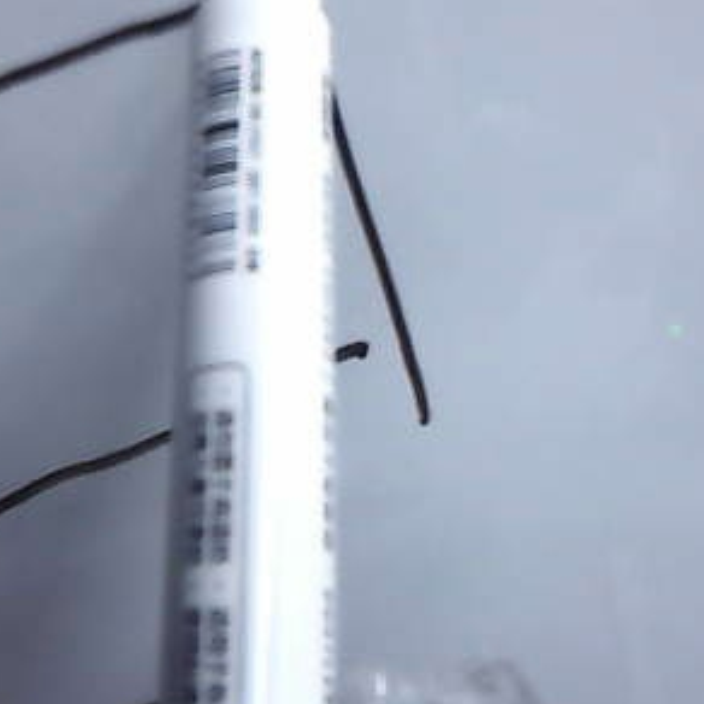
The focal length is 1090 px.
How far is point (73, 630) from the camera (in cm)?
20.4
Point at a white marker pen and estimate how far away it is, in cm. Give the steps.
Position in the image: (251, 331)
Opposite edges: (183, 350), (330, 356)
Apparent size = √((330 − 183)² + (356 − 350)²) = 147 px
Physical size ≈ 1.4 cm
Depth = focal length × physical size / apparent size = 1090 × 1.4 / 147 = 10.4 cm
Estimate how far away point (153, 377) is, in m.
0.183
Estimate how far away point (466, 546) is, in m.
0.189
